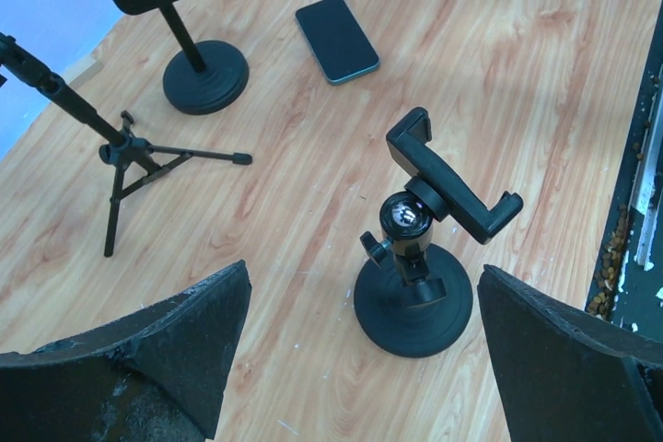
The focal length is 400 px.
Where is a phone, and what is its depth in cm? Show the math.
Pixel: (342, 50)
Opposite edges: (312, 52), (360, 28)
Apparent size = √((360 − 312)² + (52 − 28)²) = 54 px
Real size ≈ 7.1 cm
Depth = focal length × real size ÷ apparent size = 400 × 7.1 ÷ 54 = 52.6 cm
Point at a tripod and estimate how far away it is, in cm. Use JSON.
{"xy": [128, 149], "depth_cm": 40.4}
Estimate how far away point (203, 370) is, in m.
0.106
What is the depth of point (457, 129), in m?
0.454
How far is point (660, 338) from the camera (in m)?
0.351
